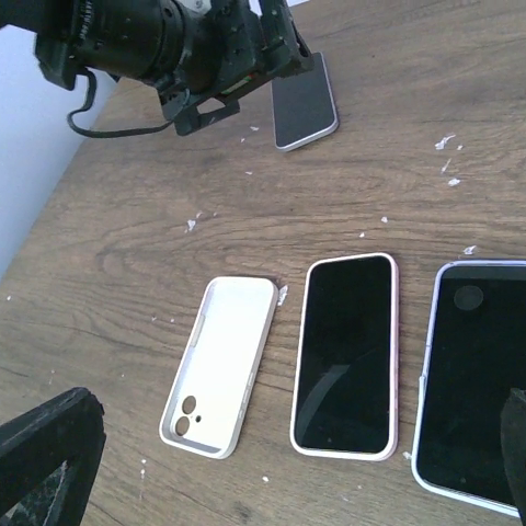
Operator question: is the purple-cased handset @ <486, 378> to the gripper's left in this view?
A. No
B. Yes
A.

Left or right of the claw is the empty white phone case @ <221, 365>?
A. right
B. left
B.

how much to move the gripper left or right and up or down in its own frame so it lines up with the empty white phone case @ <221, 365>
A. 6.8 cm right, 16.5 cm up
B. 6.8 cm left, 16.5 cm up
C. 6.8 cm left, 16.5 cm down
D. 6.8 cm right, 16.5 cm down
C.

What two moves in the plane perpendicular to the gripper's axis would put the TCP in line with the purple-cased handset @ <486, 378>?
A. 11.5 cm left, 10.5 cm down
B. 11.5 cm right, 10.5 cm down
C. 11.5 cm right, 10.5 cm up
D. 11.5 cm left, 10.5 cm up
B.

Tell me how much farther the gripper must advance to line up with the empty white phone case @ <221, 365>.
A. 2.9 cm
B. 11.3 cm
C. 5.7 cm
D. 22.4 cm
D.

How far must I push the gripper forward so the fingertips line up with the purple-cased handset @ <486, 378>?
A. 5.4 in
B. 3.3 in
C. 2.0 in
A.

